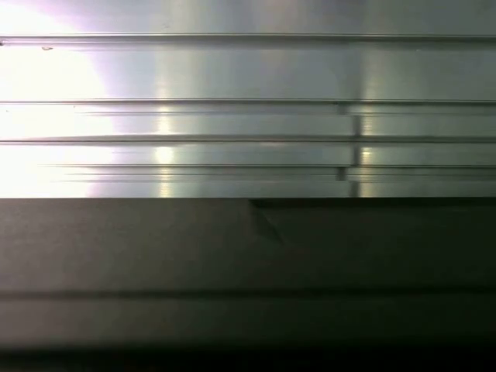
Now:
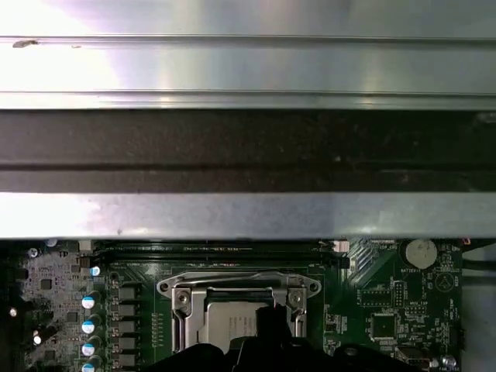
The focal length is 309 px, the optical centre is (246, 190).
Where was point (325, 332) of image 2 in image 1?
out of view
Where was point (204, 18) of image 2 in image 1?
[207, 16]
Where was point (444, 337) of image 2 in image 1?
out of view
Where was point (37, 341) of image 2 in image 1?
out of view
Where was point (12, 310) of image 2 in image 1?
out of view
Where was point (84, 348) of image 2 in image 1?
out of view
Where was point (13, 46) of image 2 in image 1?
out of view
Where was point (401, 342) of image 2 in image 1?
out of view
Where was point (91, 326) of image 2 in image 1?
out of view
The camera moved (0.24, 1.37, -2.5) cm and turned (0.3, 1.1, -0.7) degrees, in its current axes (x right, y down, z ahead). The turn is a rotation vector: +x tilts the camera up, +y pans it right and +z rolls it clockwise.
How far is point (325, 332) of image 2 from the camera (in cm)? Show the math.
In image 1: out of view, so can't triangulate
Depth ≈ 19.4 cm
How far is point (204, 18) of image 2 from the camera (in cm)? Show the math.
In image 1: (207, 16)
Lens distortion: small
Corrected for the turn = (207, 16) rotated by (-0.3, -1.1, 0.7) degrees = (203, 17)
Disparity in x = 203 - 204 = -1 px, too small to triangulate
Depth ≈ 21.5 cm
